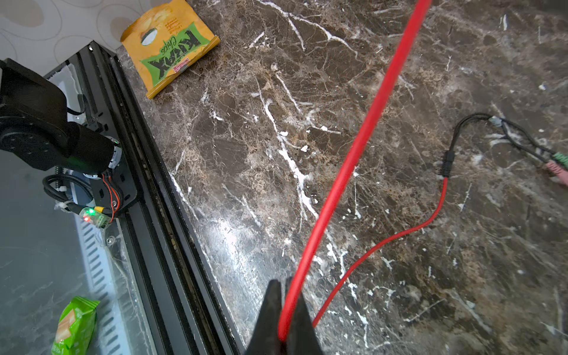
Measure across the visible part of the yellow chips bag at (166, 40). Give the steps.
Actual size ≈ 15.2 cm
Endpoints: (135, 66), (197, 15)
Size in the image = √((197 - 135)² + (66 - 15)²) = 80 px
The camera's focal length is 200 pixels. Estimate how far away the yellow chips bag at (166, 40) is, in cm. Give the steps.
Distance from the camera = focal length · actual size / size in the image = 200 · 15.2 / 80 = 38.0 cm
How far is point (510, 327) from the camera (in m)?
0.19
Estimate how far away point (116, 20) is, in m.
0.45
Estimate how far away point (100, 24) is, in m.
0.44
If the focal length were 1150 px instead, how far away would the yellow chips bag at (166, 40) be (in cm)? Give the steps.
Distance from the camera = focal length · actual size / size in the image = 1150 · 15.2 / 80 = 218.5 cm
